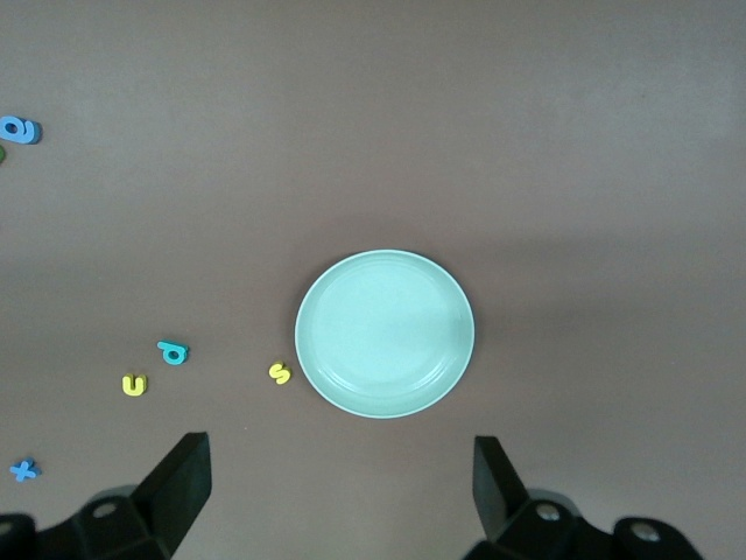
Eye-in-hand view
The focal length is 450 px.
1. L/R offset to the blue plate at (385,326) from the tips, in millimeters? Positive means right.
25
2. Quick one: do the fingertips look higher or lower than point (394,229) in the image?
lower
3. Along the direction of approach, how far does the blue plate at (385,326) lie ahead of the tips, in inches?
13.6
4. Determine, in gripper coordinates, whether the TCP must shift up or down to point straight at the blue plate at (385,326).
down
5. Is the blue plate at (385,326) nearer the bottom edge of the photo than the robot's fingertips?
no
